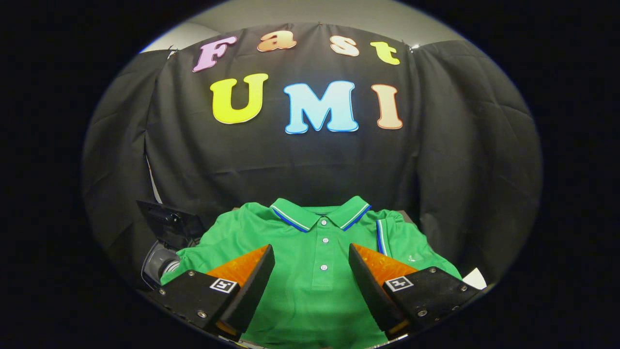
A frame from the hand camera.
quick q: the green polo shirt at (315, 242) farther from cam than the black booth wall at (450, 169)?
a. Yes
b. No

b

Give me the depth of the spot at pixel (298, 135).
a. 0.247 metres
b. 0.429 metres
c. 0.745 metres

c

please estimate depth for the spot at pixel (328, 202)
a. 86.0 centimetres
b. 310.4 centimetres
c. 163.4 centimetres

a

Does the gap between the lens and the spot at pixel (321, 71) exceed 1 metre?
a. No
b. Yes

a

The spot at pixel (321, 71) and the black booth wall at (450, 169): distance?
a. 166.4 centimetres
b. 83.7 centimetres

b

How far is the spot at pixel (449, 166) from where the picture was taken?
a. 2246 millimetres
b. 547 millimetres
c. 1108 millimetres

b

